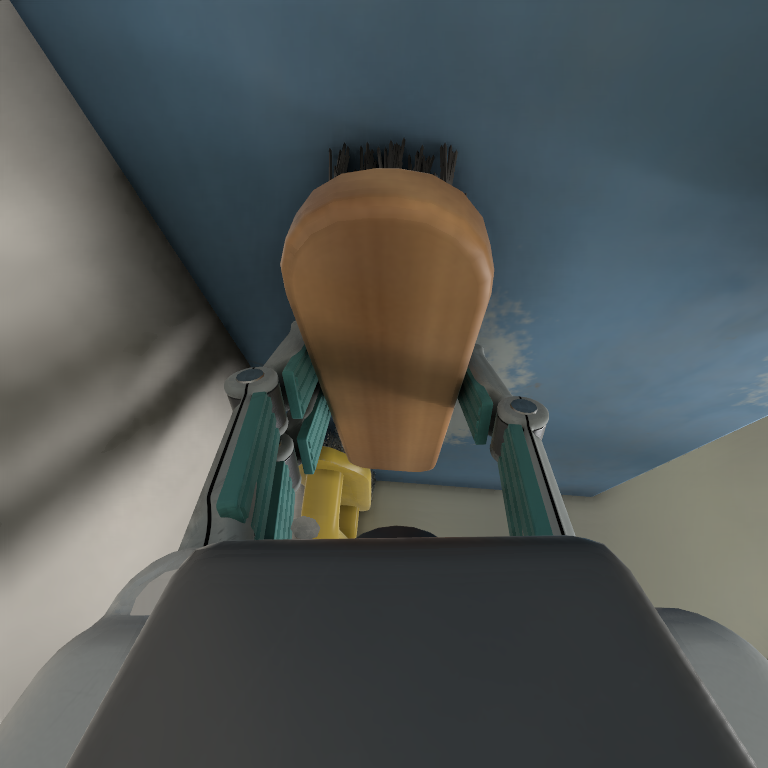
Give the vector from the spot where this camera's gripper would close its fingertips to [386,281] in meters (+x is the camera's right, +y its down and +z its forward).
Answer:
(-0.002, -0.024, -0.056)

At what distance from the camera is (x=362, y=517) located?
347mm

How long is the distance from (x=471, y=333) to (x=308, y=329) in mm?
47

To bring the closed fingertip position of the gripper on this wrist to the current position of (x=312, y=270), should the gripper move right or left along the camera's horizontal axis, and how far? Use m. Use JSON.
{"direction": "left", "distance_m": 0.020}

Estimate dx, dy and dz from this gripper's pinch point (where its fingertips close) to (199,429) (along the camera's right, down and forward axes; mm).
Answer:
(-86, 22, 11)

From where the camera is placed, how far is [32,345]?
78 millimetres

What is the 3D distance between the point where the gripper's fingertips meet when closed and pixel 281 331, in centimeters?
6.4

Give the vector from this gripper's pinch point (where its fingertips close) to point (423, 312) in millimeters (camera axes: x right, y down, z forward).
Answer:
(8, -18, -48)

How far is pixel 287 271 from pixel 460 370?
6.1 centimetres

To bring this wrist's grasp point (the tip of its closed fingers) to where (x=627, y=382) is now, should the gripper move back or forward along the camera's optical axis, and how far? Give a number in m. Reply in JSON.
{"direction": "forward", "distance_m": 0.036}

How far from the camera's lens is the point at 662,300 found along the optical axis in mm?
123

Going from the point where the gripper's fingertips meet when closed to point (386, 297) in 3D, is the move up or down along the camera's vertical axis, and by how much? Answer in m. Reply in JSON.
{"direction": "up", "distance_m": 0.021}

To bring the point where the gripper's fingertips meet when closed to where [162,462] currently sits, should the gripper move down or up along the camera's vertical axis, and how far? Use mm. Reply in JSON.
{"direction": "down", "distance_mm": 31}

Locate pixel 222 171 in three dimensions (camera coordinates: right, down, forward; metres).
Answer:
(-0.049, -0.065, 0.097)

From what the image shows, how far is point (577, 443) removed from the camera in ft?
0.780

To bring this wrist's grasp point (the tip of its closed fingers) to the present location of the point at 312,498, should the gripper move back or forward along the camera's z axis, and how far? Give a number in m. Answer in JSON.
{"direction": "forward", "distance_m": 0.087}

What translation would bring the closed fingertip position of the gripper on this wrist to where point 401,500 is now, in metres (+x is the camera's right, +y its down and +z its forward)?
(0.017, 0.131, 0.222)

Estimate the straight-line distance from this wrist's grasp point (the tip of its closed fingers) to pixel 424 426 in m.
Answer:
0.028

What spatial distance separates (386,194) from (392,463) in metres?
0.153

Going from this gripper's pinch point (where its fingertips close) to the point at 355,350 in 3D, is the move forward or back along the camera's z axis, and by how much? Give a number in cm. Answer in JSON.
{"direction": "back", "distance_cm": 3.2}
